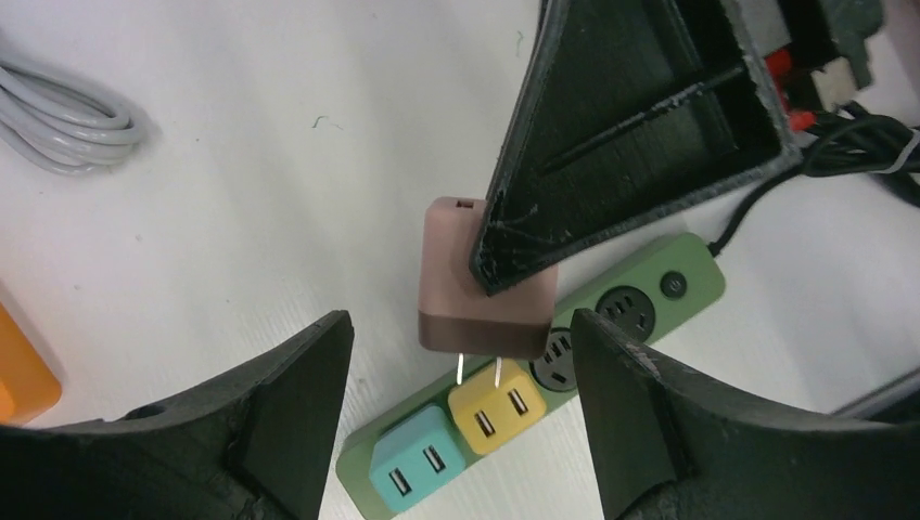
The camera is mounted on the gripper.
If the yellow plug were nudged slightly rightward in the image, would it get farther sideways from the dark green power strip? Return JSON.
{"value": "no"}
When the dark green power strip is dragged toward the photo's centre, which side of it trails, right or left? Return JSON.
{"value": "right"}
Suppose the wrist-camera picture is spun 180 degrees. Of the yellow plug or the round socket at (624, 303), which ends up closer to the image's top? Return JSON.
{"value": "the yellow plug"}
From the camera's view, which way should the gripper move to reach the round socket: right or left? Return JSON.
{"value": "right"}
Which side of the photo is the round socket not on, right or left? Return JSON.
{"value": "left"}
